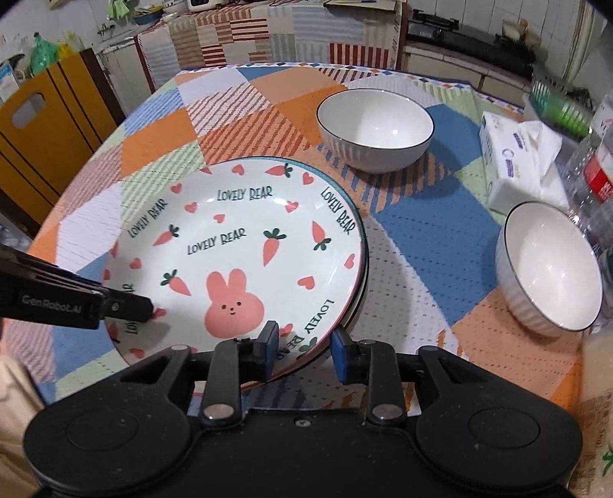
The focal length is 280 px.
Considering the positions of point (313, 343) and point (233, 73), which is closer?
point (313, 343)

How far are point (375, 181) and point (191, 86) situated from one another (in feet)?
1.417

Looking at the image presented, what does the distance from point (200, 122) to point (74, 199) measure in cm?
23.5

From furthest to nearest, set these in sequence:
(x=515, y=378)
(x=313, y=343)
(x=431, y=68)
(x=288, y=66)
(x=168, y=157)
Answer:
1. (x=431, y=68)
2. (x=288, y=66)
3. (x=168, y=157)
4. (x=515, y=378)
5. (x=313, y=343)

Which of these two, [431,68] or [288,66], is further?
[431,68]

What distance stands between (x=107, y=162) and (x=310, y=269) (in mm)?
402

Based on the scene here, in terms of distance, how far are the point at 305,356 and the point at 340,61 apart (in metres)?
1.268

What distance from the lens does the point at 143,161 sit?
0.348m

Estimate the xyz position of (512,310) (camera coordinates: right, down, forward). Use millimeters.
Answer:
(164, 36, 179)

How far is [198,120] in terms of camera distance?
38.2 cm

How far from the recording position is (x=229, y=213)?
0.233 meters

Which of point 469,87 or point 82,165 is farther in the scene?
point 82,165

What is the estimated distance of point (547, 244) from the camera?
7.66 inches

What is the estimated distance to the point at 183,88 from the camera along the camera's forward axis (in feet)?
1.509

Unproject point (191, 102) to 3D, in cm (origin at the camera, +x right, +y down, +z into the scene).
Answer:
(-19.4, -28.3, 41.7)

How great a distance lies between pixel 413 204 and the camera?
0.267m

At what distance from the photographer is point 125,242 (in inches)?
8.40

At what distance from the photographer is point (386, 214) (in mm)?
264

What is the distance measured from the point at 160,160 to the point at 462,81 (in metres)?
0.539

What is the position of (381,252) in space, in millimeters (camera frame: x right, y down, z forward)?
(69, -11, 245)

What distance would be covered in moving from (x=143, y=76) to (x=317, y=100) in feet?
5.109

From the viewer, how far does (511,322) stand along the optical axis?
199 mm

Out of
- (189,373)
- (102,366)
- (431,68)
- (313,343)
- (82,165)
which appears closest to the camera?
(189,373)
